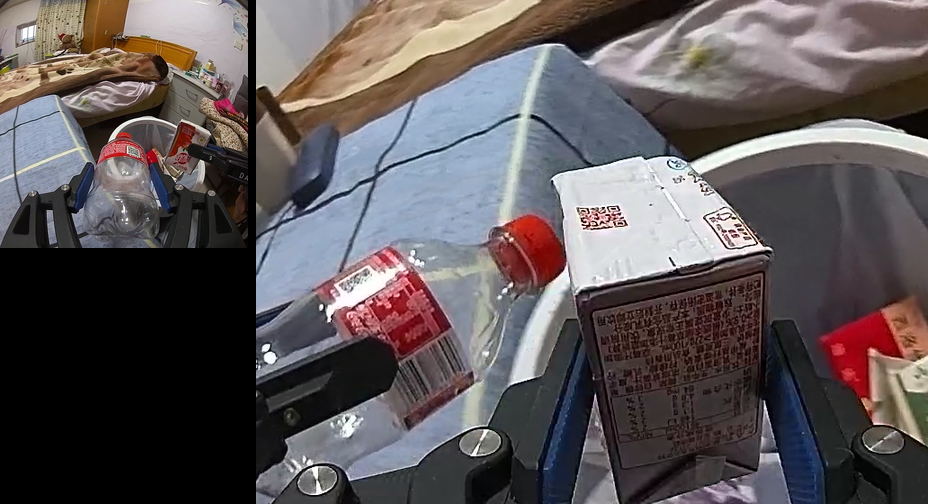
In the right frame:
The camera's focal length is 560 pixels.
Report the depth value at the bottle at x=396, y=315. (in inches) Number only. 6.1
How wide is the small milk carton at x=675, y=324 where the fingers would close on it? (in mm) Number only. 35
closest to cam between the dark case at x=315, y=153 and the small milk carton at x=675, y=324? small milk carton
